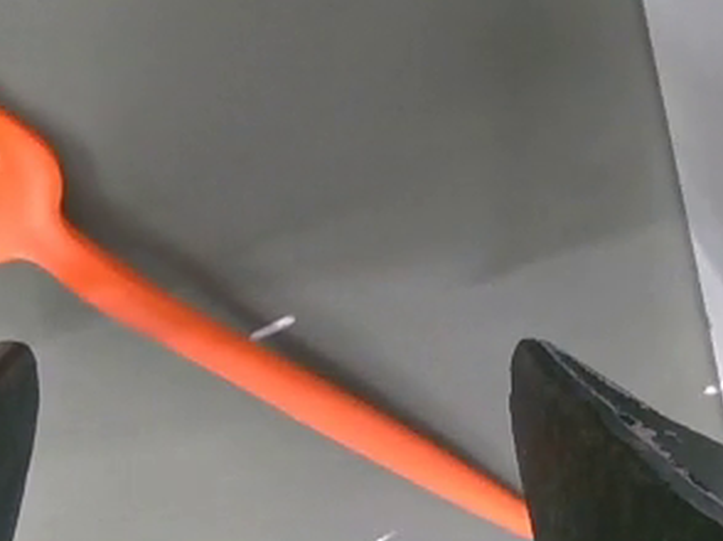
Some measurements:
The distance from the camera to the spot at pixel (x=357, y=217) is 15.5 centimetres.
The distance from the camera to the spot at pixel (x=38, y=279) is 14.8 centimetres.
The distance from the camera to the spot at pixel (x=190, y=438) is 17.4 centimetres.
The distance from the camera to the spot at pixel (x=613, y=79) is 15.0 centimetres.
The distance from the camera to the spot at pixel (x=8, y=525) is 13.2 centimetres.
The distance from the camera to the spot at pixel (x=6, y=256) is 14.1 centimetres.
